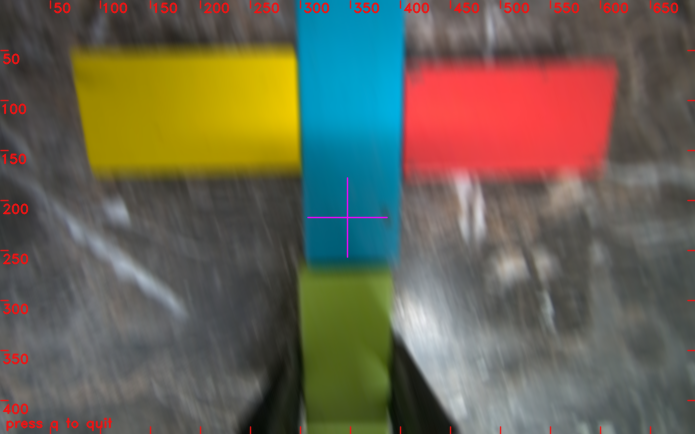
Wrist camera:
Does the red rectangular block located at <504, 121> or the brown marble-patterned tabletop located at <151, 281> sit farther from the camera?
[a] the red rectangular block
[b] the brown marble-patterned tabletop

[b]

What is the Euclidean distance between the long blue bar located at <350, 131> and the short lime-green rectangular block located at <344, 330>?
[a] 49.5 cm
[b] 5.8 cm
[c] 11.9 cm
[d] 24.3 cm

[b]

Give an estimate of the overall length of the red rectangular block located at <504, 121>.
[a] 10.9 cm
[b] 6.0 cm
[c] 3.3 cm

[b]

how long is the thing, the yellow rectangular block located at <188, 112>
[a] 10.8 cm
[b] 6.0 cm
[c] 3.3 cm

[b]

